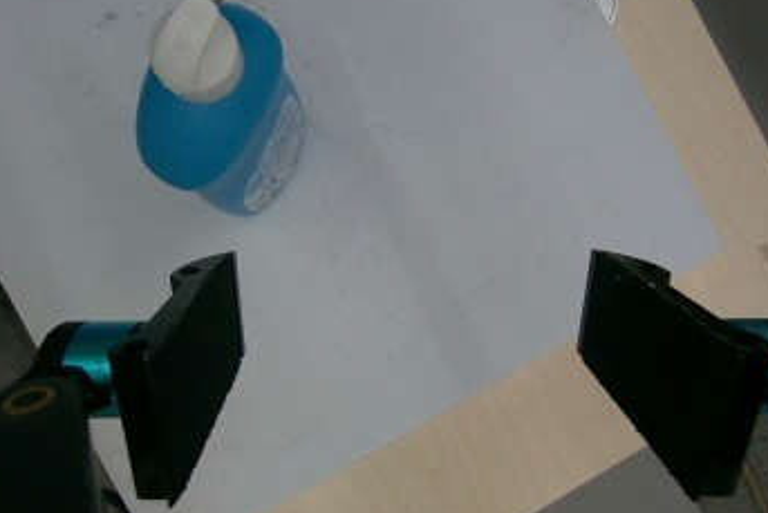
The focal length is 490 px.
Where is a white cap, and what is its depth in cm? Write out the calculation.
Location: (193, 43)
Endpoints: (163, 83), (229, 25)
Apparent span = √((229 - 163)² + (83 - 25)²) = 88 px
True span ≈ 3.2 cm
Distance = focal length × true span / apparent span = 490 × 3.2 / 88 = 17.8 cm
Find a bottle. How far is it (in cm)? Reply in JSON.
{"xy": [220, 119], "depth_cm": 20.0}
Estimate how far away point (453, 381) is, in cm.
37.3
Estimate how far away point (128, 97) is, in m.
0.361
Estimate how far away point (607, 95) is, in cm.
38.3
